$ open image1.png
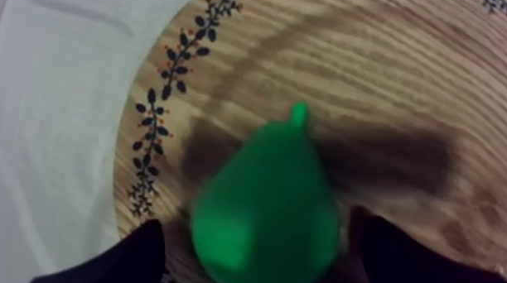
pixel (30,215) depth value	26 cm
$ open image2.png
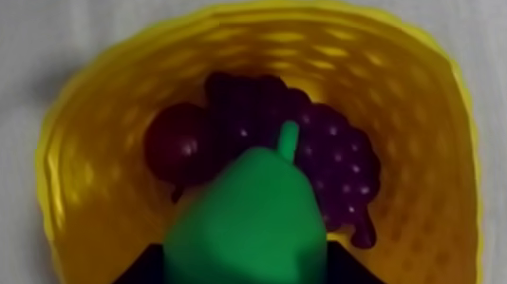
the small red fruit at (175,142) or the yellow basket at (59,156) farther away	The small red fruit
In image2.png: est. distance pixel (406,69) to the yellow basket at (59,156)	17 cm
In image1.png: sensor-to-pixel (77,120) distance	24 cm
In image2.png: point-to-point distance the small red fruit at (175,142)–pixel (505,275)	29 cm
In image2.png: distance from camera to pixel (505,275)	25 cm
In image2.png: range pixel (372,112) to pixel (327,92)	3 cm
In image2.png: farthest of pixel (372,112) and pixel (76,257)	Pixel (372,112)
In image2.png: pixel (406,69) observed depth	16 cm
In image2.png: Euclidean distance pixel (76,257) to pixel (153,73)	10 cm
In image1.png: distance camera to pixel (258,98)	18 cm
